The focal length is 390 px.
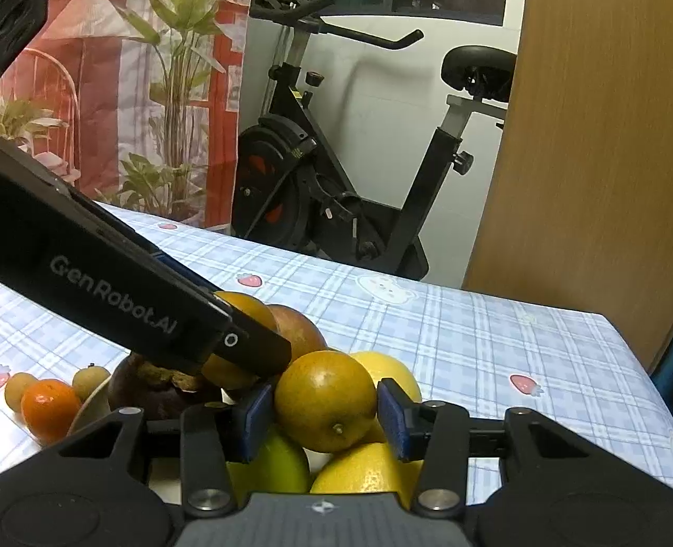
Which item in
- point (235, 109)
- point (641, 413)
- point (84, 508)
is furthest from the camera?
point (235, 109)

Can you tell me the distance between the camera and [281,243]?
1.277 m

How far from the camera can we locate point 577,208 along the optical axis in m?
0.416

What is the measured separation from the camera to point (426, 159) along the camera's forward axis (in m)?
0.874

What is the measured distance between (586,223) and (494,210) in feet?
0.424

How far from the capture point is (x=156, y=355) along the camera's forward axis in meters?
0.090

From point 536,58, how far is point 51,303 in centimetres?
52.9

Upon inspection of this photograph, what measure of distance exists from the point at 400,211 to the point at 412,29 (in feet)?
2.064

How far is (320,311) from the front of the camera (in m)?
0.341

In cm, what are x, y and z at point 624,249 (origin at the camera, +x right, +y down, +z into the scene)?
(35.0, -3.4, 38.5)

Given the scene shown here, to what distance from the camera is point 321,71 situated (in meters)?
1.334

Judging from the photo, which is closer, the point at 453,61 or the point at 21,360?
the point at 21,360

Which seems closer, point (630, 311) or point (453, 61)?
point (630, 311)

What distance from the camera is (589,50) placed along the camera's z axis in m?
0.342

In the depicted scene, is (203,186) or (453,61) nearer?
(453,61)

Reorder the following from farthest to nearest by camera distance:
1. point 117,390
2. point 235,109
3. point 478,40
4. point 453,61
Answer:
point 235,109 → point 478,40 → point 453,61 → point 117,390

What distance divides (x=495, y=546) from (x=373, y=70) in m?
1.378

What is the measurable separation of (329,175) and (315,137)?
0.426 ft

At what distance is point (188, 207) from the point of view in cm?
111.6

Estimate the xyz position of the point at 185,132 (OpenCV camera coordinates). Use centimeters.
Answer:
(-42.4, -40.6, 101.5)

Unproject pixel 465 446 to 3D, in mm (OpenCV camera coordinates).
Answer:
(27, 36, 73)

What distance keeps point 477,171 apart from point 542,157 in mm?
688

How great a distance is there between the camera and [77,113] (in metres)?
0.764
